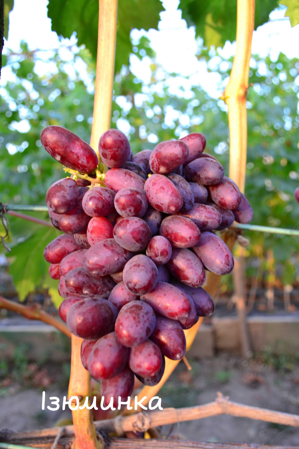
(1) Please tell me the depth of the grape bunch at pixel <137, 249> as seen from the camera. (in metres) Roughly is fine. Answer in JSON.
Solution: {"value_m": 0.31}
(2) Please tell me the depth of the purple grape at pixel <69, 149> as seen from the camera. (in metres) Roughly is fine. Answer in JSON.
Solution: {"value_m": 0.31}
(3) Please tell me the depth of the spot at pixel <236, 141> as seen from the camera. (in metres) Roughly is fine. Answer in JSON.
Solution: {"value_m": 0.42}
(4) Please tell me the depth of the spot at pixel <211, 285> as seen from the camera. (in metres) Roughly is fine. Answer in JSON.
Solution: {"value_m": 0.43}
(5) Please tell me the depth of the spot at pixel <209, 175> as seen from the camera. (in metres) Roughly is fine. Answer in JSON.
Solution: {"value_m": 0.35}
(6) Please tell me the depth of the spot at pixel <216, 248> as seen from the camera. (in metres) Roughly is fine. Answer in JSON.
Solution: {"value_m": 0.33}
